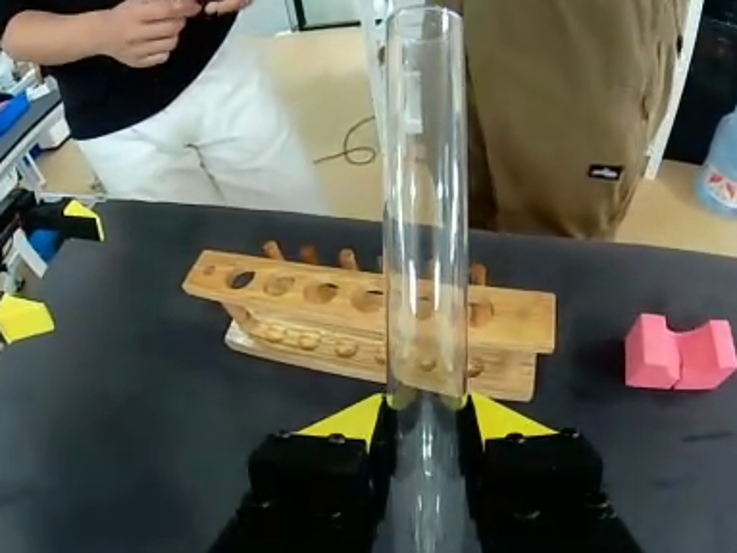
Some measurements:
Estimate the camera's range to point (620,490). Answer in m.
0.202 m
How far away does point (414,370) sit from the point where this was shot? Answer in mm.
99 mm
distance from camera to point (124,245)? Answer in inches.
17.3 in
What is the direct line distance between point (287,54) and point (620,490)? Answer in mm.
3170 mm
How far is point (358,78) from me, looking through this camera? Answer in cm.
222.8 cm
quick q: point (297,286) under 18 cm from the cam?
No
